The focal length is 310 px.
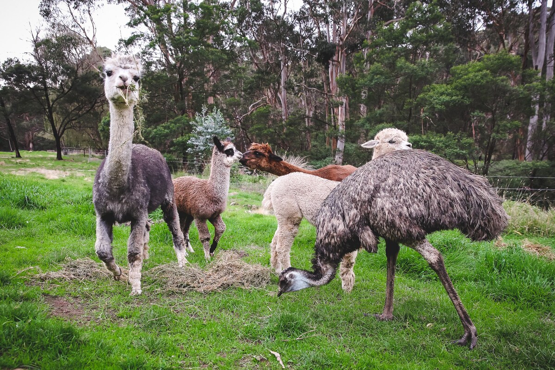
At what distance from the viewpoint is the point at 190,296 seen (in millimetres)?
4035

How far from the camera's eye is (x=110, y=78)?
11.9 feet

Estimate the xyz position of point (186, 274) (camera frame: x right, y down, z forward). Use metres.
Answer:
(-1.31, 1.28, 4.51)

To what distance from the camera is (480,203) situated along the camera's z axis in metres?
2.99

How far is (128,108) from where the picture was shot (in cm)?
366

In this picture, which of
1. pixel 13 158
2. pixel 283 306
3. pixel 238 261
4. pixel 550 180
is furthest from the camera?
pixel 13 158

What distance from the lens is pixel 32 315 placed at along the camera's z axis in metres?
2.85

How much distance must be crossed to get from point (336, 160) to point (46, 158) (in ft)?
63.2

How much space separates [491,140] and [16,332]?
54.2 feet

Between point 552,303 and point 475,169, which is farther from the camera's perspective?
point 475,169

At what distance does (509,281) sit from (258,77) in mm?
23629

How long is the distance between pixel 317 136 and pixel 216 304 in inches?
766

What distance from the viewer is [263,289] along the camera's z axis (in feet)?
14.1

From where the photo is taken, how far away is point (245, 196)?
1235cm

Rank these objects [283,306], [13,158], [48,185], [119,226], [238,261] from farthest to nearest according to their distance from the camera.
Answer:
[13,158]
[48,185]
[119,226]
[238,261]
[283,306]

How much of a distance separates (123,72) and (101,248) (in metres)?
2.05

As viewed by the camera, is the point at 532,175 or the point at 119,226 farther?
the point at 532,175

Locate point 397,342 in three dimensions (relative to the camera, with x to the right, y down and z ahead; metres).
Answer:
(1.20, 1.58, 3.14)

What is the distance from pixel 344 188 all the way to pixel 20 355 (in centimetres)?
307

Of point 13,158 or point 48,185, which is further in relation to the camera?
point 13,158

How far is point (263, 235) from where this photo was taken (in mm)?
6926

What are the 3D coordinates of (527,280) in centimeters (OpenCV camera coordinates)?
(344, 131, 432)

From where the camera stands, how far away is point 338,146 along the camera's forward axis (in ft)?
64.1
